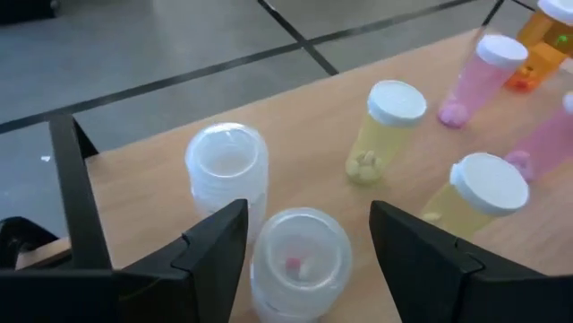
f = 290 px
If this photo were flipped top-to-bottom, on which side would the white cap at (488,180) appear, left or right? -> right
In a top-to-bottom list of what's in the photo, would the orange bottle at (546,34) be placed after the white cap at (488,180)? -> no
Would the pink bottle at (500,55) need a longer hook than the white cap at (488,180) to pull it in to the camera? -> yes
